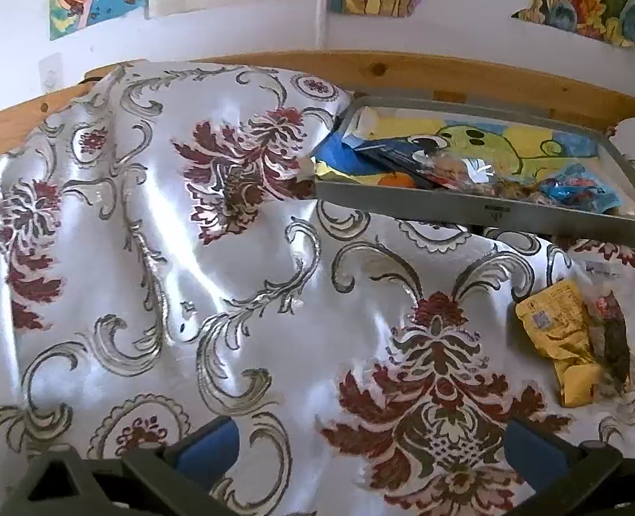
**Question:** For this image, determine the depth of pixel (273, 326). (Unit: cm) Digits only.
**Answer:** 31.8

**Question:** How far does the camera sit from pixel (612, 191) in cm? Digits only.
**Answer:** 34.3

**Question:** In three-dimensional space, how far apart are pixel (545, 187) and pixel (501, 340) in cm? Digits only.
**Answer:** 15.7

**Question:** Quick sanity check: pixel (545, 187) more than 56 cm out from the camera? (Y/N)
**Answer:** N

